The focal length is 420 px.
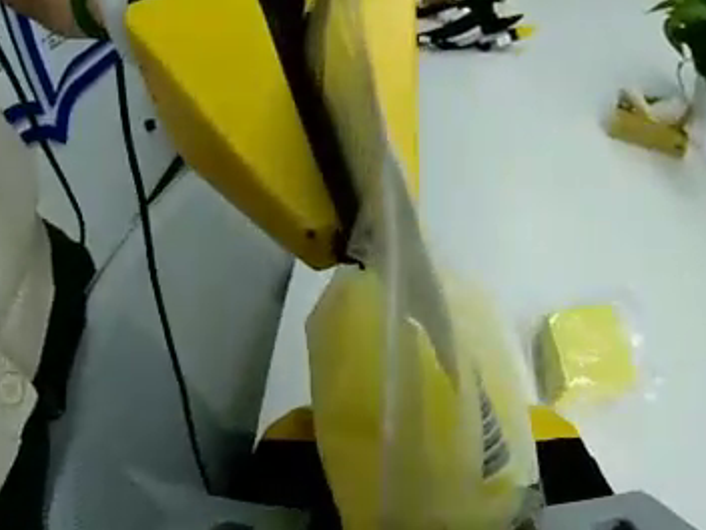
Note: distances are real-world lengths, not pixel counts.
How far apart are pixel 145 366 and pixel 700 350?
53.7 centimetres

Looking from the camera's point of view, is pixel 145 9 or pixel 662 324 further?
pixel 662 324

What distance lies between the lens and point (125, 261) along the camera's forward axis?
34.4cm

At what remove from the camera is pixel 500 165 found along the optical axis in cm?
55.8

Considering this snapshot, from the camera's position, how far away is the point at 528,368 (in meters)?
0.37

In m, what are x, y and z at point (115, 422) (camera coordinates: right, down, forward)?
(-0.204, 0.137, 0.301)

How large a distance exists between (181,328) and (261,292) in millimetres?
110

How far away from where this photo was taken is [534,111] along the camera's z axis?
636 mm

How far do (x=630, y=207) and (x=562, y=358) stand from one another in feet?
0.91

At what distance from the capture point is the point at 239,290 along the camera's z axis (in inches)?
17.29

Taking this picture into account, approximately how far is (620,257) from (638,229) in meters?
0.06

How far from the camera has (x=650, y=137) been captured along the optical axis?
511mm

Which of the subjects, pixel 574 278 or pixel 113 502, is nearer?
pixel 113 502

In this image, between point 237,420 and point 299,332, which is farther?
point 299,332

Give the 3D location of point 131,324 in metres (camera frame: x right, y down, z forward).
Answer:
(-0.196, 0.056, 0.336)

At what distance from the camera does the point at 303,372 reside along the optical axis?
1.337ft

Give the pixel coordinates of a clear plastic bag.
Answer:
[430, 420]

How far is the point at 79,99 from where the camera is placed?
1236mm
